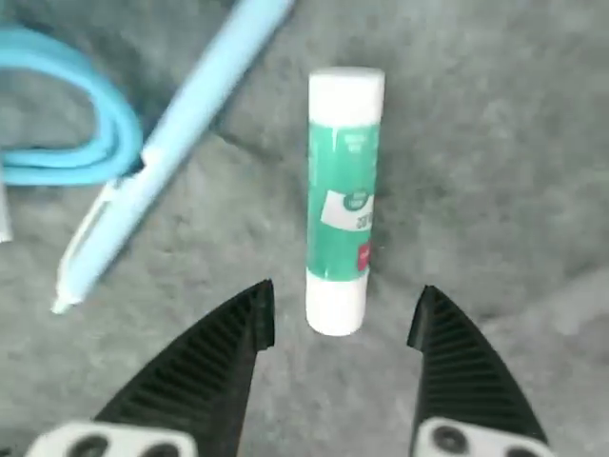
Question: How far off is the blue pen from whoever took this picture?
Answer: In this image, the depth of the blue pen is roughly 131 millimetres.

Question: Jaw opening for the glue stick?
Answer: Width-wise, the glue stick comes in at 20 millimetres.

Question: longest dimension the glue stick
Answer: Physically, the glue stick is about 86 millimetres in length.

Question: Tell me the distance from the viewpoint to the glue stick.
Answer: The range from the camera to the glue stick is 126 millimetres.

